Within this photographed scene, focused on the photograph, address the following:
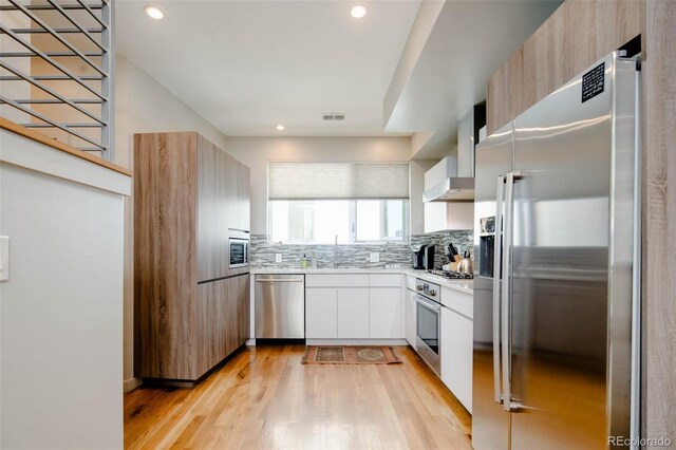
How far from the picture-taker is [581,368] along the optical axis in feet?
4.19

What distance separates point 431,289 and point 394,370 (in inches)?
36.2

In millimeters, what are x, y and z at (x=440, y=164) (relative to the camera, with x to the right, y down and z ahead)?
(1070, -631, 4102)

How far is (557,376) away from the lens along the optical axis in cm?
141

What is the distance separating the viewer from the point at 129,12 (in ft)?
8.41

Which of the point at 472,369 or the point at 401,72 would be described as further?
the point at 401,72

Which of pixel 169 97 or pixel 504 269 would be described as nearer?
pixel 504 269

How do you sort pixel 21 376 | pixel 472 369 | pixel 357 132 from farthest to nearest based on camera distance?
pixel 357 132 > pixel 472 369 > pixel 21 376

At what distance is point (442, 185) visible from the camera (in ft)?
11.6

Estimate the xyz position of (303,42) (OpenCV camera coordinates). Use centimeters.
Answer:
(-26, -136, 295)

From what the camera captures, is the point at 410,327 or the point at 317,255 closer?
the point at 410,327

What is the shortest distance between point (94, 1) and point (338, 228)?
12.3 ft

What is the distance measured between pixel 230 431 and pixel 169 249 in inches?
60.3

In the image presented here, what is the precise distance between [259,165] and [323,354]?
2683 millimetres

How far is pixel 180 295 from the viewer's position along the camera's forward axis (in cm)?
327

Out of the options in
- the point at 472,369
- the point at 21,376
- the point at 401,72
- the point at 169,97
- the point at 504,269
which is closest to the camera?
the point at 21,376

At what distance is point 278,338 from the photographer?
15.5 feet

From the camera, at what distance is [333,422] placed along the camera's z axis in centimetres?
265

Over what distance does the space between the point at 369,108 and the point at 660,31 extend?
11.1 ft

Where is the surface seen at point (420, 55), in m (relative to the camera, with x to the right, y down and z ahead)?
(0.51, -1.05, 2.45)

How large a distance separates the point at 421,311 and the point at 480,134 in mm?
1709

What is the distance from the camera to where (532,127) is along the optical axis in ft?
5.20

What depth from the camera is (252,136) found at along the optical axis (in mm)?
5469
